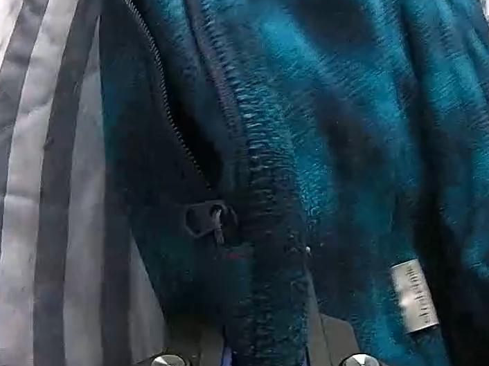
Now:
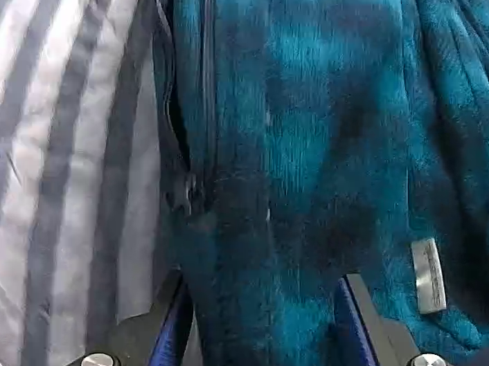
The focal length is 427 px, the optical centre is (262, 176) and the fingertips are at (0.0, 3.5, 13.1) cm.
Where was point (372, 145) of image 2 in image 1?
[358, 158]
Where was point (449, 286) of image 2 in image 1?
[436, 305]
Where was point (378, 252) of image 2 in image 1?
[361, 274]
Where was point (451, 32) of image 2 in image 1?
[438, 22]
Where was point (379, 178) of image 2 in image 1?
[365, 194]
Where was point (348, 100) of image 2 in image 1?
[334, 105]
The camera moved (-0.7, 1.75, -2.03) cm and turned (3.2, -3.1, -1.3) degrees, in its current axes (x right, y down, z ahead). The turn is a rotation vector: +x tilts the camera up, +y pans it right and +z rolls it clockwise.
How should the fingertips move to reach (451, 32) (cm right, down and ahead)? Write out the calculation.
In image 1: (438, 22)
Lens distortion: too large to triangulate
Depth by eye ≈ 23.6 cm
Right of the camera ≈ 11.8 cm
Down from the camera ≈ -9.0 cm
Offset = (right, down, depth) - fingertips = (11.8, -9.0, 23.6) - (0.0, 3.5, 13.1) = (11.8, -12.5, 10.5) cm
If I closed now, would that point be between the fingertips? no
